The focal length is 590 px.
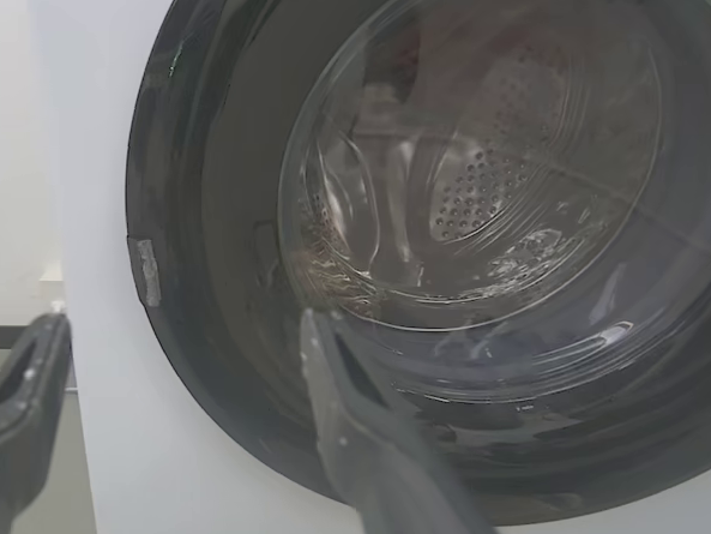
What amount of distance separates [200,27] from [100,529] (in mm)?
440

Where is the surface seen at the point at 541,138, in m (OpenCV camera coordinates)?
(0.126, -0.090, 0.465)

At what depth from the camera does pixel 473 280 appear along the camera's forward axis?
20.07 inches

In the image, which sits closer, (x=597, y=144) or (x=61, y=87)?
(x=61, y=87)

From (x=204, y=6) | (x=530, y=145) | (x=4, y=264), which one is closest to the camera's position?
(x=204, y=6)

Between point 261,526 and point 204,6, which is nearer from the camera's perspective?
point 204,6

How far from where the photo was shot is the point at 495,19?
0.406m

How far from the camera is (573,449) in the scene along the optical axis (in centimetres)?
48.9

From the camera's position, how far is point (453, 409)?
478 millimetres

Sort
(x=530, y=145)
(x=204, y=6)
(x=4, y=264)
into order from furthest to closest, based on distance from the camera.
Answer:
(x=4, y=264)
(x=530, y=145)
(x=204, y=6)

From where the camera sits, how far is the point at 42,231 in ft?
3.175

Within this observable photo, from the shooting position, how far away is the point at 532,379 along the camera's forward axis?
495mm

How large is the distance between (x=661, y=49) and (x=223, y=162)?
0.281 m

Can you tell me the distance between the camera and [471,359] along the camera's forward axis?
0.502 metres

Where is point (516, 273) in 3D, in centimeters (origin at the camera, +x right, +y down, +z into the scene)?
(12.2, 0.5, 51.2)

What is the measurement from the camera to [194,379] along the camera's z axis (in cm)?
40.6

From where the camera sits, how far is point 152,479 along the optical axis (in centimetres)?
47.9

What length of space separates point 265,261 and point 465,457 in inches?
8.64

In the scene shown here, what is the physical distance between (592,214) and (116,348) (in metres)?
0.369

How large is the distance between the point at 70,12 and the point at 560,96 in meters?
0.326

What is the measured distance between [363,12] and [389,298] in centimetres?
22.2

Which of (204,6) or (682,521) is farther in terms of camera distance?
(682,521)

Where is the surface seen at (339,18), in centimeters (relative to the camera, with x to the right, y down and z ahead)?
(-1.0, -14.3, 35.5)
